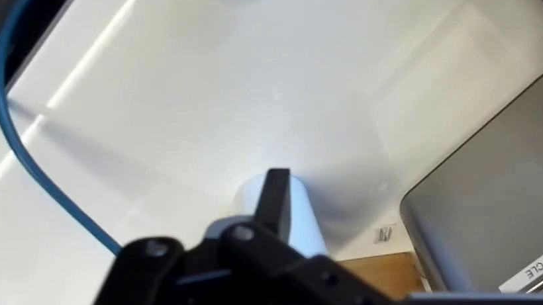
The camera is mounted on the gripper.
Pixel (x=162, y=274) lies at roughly 10 cm from the camera.
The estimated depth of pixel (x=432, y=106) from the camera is 45 cm.
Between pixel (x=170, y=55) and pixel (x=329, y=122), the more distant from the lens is pixel (x=329, y=122).
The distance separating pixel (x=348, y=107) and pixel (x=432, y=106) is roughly 8 cm.
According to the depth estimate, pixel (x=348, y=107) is 44 cm from the camera.
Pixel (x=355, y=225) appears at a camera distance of 55 cm.
